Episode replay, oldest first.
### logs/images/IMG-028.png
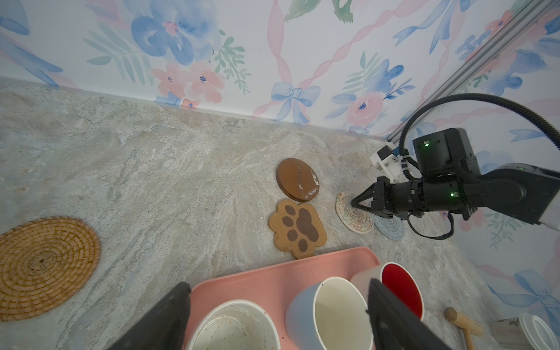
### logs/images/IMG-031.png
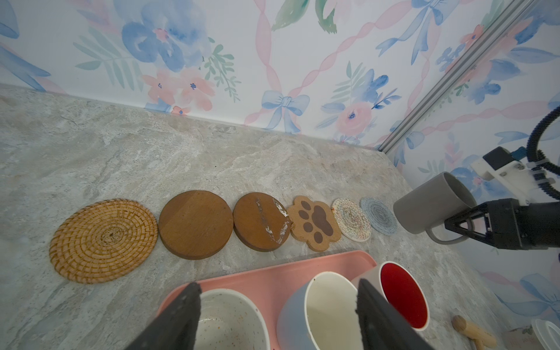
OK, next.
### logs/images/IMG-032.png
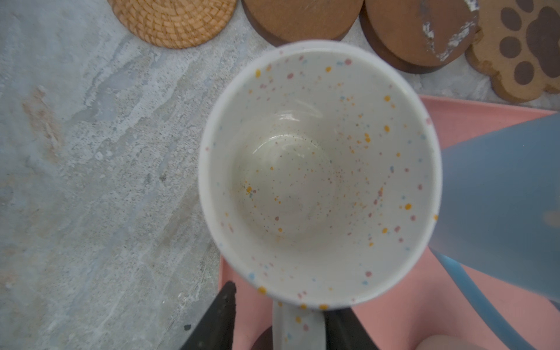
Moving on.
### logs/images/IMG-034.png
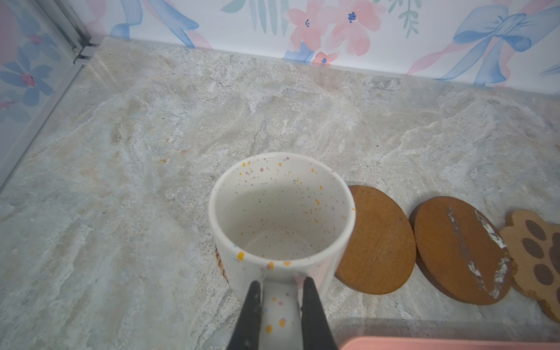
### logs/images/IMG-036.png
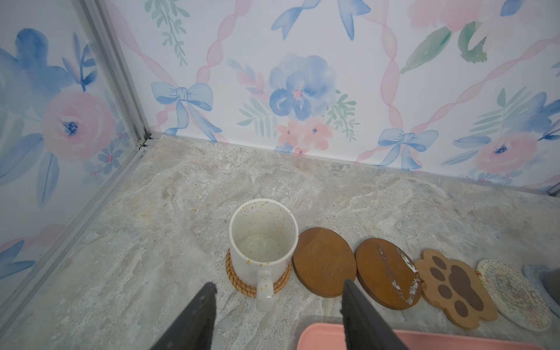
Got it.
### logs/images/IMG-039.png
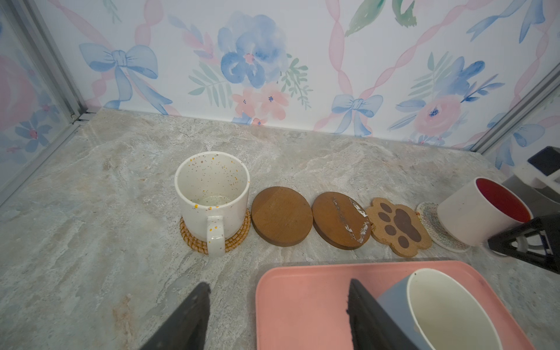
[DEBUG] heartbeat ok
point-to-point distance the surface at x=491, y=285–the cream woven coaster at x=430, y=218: 12 centimeters.
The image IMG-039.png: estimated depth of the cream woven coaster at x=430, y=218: 40 centimeters.
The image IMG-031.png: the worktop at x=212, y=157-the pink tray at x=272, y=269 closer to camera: The pink tray.
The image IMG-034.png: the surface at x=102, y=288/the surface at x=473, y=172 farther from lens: The surface at x=473, y=172.
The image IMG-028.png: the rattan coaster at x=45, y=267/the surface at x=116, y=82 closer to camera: The rattan coaster at x=45, y=267.
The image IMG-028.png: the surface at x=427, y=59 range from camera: 56 centimeters.
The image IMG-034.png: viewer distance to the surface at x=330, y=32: 32 centimeters.
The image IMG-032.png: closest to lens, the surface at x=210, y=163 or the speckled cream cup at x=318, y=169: The surface at x=210, y=163.
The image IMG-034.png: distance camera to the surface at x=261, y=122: 27 centimeters.
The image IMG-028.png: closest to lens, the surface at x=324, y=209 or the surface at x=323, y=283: The surface at x=323, y=283.
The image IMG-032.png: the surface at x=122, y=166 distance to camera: 15 centimeters.
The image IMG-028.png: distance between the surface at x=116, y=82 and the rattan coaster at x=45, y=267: 33 centimeters.
